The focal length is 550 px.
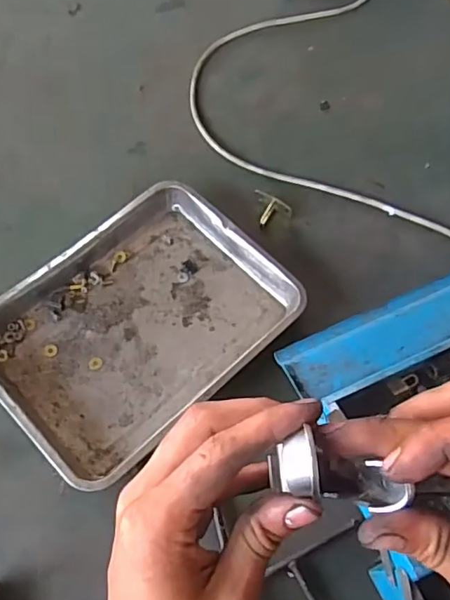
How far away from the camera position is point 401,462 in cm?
20.2

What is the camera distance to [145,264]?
2.619 ft

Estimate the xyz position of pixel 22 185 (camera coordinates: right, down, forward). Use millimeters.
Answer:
(-313, -174, 861)

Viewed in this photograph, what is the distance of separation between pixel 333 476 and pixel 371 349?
0.385 meters

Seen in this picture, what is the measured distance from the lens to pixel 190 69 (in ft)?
3.133

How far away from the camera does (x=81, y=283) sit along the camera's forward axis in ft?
2.536

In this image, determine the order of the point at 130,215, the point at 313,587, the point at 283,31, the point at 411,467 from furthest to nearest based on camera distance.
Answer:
1. the point at 283,31
2. the point at 130,215
3. the point at 313,587
4. the point at 411,467

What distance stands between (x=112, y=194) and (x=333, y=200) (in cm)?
34.1

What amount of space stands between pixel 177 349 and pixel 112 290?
0.424 ft

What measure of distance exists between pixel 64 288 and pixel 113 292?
6.7 centimetres

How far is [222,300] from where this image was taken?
78.0 cm

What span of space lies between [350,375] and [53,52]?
75.8 centimetres

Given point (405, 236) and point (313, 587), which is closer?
point (313, 587)

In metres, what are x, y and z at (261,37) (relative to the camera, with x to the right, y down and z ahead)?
(0.064, -0.456, 0.999)

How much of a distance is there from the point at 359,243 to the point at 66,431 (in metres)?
0.485

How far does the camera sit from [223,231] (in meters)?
0.787

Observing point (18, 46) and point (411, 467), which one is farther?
point (18, 46)

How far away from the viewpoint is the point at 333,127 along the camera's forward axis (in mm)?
928

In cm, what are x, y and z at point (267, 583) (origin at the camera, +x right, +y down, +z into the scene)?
(4.9, 32.3, 60.8)

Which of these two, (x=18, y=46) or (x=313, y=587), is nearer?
(x=313, y=587)

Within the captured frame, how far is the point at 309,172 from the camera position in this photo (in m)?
0.901

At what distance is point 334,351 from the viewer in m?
0.624

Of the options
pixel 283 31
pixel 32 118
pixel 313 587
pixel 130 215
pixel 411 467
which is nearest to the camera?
pixel 411 467
